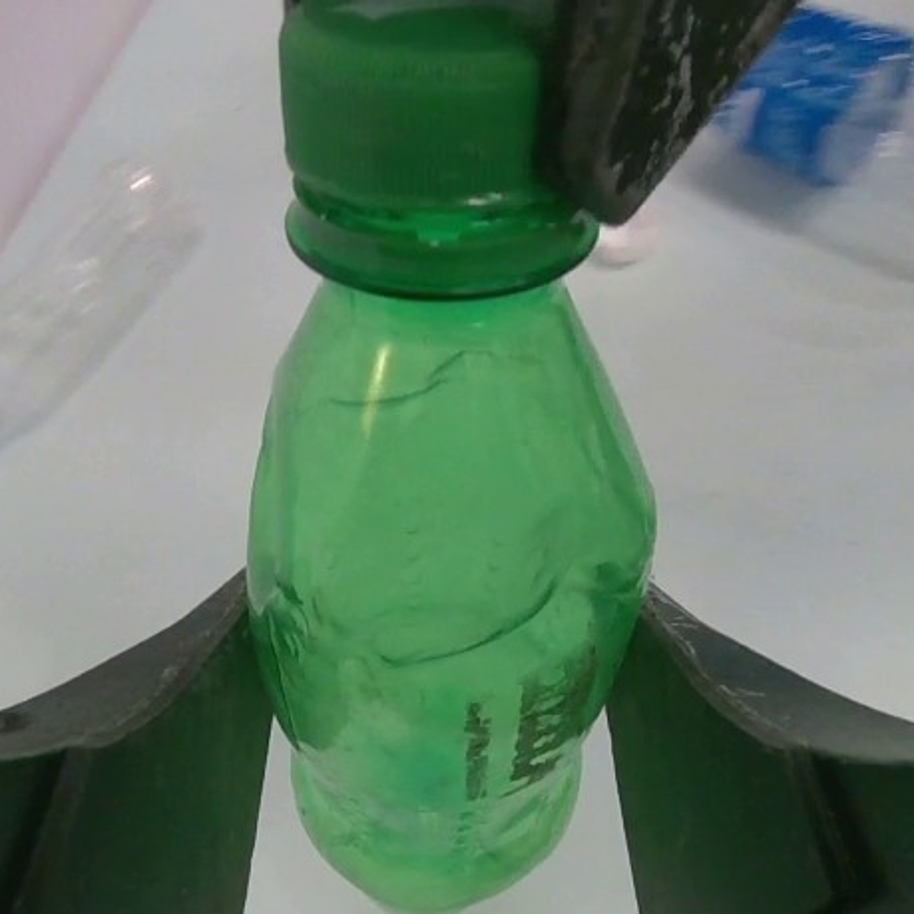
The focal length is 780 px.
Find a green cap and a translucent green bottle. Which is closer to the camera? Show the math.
Green cap: pixel (411, 104), depth ≈ 6.7 cm
Translucent green bottle: pixel (455, 522), depth ≈ 8.9 cm
Comparison: 6.7 < 8.9
Closer: green cap
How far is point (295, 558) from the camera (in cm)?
9.6
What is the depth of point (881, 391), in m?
0.312
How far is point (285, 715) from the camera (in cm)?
11.8
